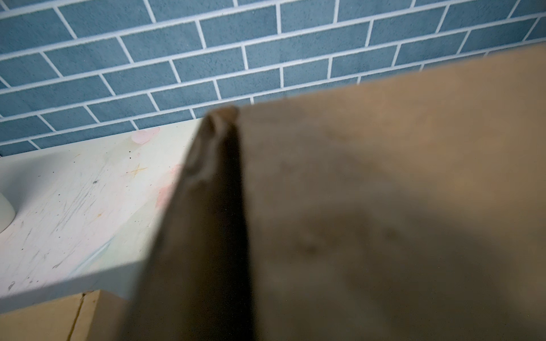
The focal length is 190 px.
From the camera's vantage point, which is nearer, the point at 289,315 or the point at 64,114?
the point at 289,315

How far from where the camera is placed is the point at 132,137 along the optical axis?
1.163 feet

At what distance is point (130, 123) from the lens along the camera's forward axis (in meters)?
0.399

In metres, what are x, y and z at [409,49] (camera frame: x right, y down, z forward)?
(0.269, -0.238, 0.357)

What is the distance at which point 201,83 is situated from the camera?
1.183 ft

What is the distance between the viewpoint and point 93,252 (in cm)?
21.0

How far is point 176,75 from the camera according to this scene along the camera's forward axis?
1.139 ft

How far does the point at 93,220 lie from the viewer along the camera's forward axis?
0.239m

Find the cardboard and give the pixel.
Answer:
[384, 192]

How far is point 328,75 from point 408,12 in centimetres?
14.2

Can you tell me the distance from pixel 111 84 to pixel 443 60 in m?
0.633

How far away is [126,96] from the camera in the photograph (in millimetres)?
362

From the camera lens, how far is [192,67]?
340 millimetres

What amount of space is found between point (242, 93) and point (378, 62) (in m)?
0.268

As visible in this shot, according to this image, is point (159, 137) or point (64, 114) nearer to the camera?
point (159, 137)

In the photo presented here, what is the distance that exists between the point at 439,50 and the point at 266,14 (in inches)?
13.16

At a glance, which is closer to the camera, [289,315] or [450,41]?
[289,315]

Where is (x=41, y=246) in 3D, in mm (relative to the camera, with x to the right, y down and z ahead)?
(-265, 65, 225)
